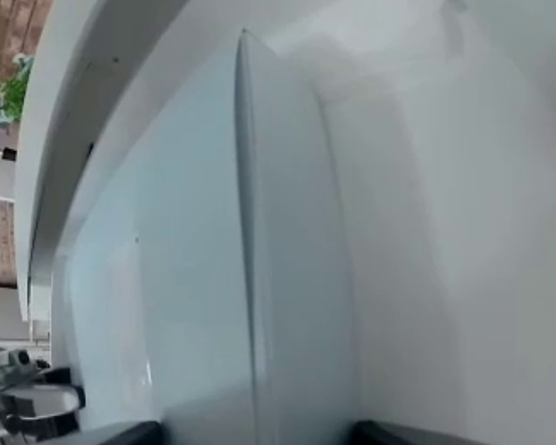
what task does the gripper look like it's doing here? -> Possibly handling a pale, smooth panel or box
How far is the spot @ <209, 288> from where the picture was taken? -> approximately 7.2 cm
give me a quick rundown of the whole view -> A large pale blue-grey object with a sharp vertical edge fills the middle, with smooth white surfaces around it. Dark gripper tips show at the bottom edge. On the left there's some green foliage near a brownish surface at the top, and black and grey equipment near the bottom.
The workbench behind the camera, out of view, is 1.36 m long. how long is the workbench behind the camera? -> 1.36 m
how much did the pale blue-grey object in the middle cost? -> Can't tell its price from a photo.
